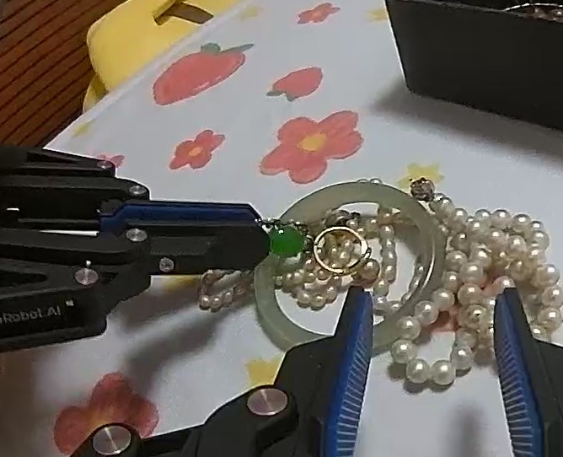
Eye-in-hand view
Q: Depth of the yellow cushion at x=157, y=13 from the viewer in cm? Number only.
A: 70.0
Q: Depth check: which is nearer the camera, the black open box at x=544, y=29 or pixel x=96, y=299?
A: pixel x=96, y=299
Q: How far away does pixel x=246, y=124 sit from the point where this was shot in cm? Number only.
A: 30.1
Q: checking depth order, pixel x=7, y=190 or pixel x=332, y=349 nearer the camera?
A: pixel x=332, y=349
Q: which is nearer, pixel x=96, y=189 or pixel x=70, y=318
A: pixel x=70, y=318
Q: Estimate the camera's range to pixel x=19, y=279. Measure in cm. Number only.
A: 13.6
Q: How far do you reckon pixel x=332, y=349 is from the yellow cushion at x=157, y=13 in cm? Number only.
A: 71.4
